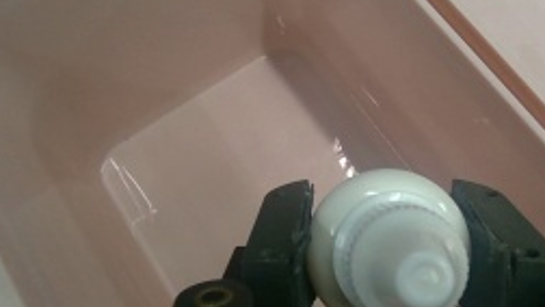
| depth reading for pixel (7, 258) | 15 centimeters |
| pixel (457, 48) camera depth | 16 centimeters |
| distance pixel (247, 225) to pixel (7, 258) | 14 centimeters |
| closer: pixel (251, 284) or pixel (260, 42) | Pixel (251, 284) |
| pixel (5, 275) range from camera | 14 centimeters |
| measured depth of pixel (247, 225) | 27 centimeters |
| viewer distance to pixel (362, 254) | 8 centimeters |
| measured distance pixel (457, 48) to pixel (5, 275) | 16 centimeters |
